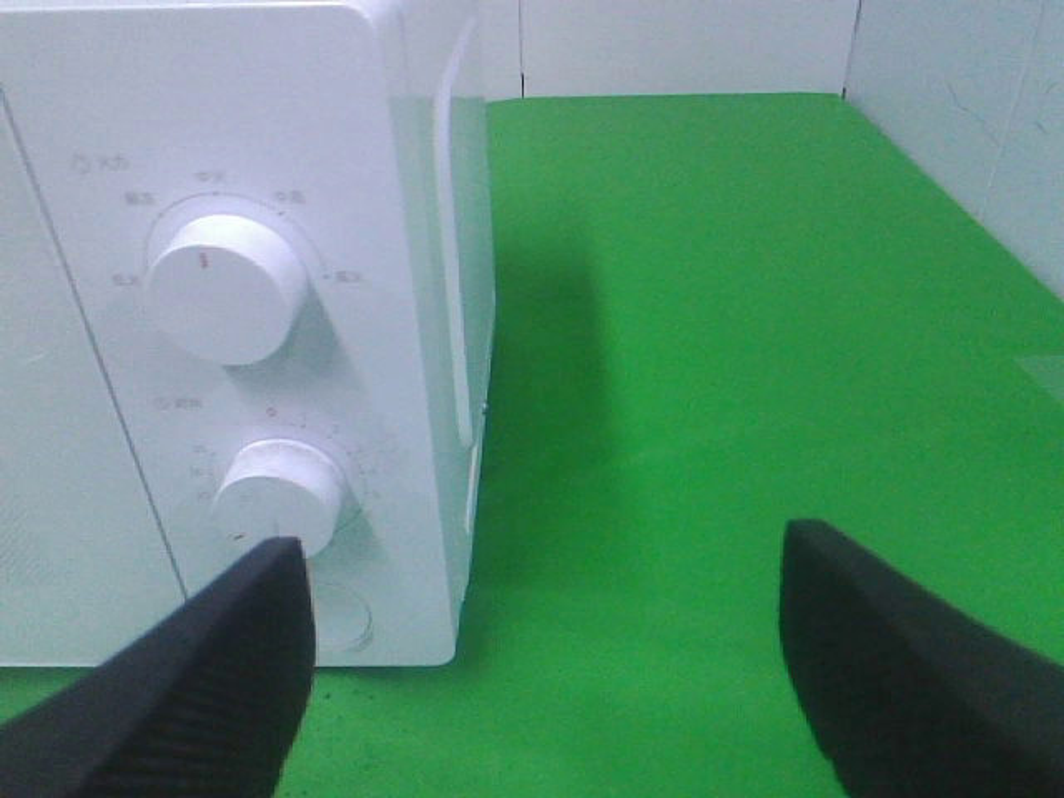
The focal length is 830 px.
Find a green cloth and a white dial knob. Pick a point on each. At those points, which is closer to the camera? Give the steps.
Green cloth: at (758, 328), depth ≈ 54.7 cm
White dial knob: at (226, 281), depth ≈ 21.0 cm
Comparison: 21.0 < 54.7
Closer: white dial knob
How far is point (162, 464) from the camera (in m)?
0.26
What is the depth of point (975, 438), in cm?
44.8
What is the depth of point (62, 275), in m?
0.23
